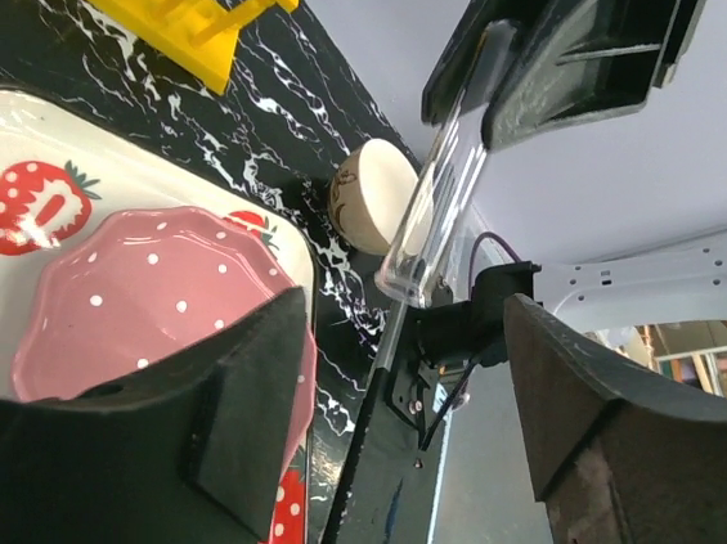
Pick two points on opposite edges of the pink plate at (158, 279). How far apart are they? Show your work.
Physical size ≈ 15.5 cm
Edge pixels: (22, 341), (249, 232)
Size in pixels = √((249 - 22)² + (341 - 232)²) = 252 px
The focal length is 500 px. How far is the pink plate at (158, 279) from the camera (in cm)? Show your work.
Distance from the camera = focal length × physical size / size in pixels = 500 × 15.5 / 252 = 30.8 cm
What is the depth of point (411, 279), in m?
0.170
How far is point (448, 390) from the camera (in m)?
0.585
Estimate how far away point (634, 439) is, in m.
0.068
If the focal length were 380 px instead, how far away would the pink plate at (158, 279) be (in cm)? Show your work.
Distance from the camera = focal length × physical size / size in pixels = 380 × 15.5 / 252 = 23.4 cm
